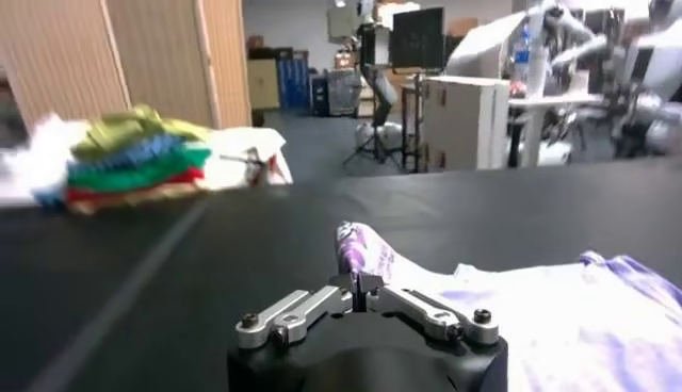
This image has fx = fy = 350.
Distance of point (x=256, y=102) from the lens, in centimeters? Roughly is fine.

778 cm

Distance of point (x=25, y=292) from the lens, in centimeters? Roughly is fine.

37 cm

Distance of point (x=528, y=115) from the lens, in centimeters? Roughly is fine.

146 cm

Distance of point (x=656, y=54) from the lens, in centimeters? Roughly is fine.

168 cm

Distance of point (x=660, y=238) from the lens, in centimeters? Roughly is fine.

39 cm

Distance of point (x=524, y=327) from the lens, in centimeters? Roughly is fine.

26 cm

